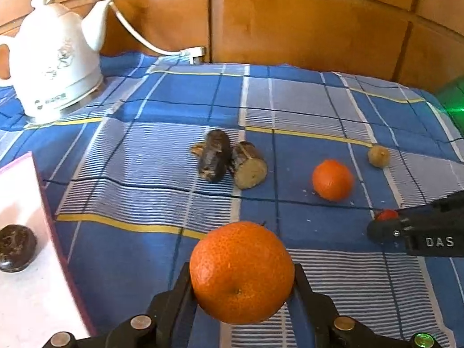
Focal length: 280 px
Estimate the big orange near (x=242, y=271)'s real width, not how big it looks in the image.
3.8 centimeters
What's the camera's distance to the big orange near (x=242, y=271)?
9.2 centimeters
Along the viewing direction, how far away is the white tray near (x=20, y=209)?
21.4 centimeters
